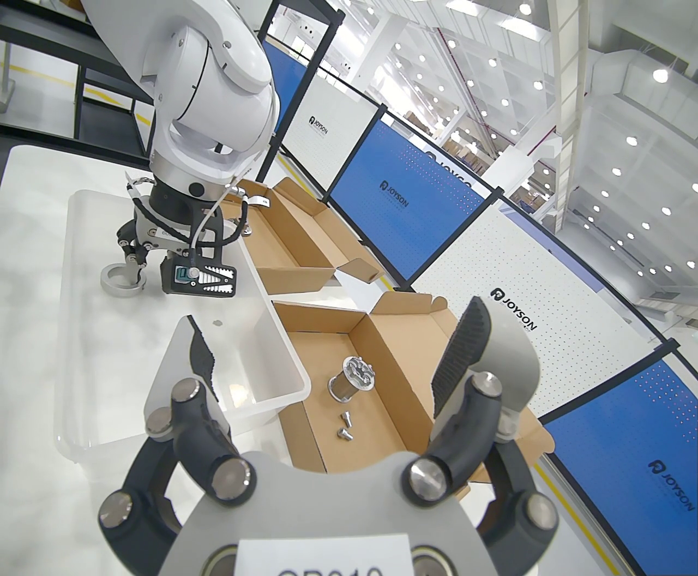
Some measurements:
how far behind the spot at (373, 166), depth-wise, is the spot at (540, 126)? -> ~93 centimeters
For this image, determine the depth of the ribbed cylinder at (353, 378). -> ~36 centimeters
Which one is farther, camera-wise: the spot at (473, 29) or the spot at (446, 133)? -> the spot at (446, 133)
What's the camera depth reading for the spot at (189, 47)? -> ~19 centimeters
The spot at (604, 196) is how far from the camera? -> ~467 centimeters
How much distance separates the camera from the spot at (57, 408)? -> ~15 centimeters
